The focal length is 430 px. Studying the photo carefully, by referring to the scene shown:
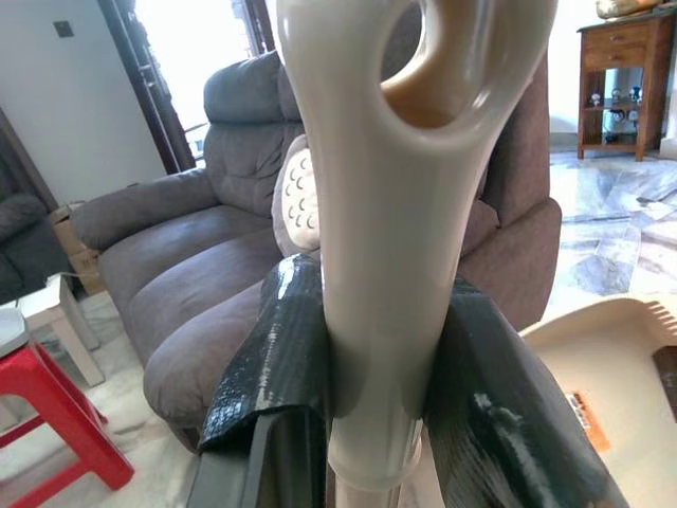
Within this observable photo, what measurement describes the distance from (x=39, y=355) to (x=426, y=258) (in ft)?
4.333

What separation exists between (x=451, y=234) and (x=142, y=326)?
3.474 ft

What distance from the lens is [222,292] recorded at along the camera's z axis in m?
0.928

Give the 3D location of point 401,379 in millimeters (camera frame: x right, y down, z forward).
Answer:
(10, 22, 74)

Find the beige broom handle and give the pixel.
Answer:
(396, 212)

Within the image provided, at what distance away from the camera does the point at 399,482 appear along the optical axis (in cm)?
10.3

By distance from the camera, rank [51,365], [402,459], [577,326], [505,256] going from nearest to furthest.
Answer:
[402,459] → [577,326] → [505,256] → [51,365]

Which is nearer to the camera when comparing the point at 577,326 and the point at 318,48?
the point at 318,48

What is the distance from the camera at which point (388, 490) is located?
0.101 meters

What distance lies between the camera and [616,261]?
4.722 feet

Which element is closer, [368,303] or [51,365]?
[368,303]

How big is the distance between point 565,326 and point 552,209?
534 millimetres

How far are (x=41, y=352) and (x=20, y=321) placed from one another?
133mm

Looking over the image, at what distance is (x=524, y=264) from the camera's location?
92.3 cm

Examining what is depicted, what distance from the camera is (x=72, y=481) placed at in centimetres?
102.2

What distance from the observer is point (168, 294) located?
1.005 m

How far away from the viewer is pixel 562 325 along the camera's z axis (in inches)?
19.69

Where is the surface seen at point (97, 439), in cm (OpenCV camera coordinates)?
(-59.2, 45.5, 104.5)
